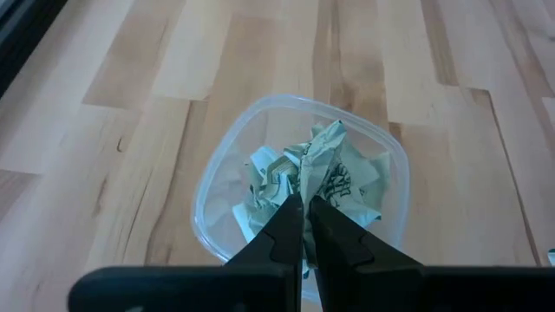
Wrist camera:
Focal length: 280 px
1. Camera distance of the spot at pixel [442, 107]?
Close to 0.216 m.
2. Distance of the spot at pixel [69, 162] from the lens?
Roughly 0.175 m from the viewpoint.
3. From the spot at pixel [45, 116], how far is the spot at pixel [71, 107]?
Just about 0.017 m.
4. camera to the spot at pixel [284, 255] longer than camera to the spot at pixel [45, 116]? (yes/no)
no
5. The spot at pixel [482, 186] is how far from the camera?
The depth is 0.188 m.
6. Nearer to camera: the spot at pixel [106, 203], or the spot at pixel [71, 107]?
Closer: the spot at pixel [106, 203]
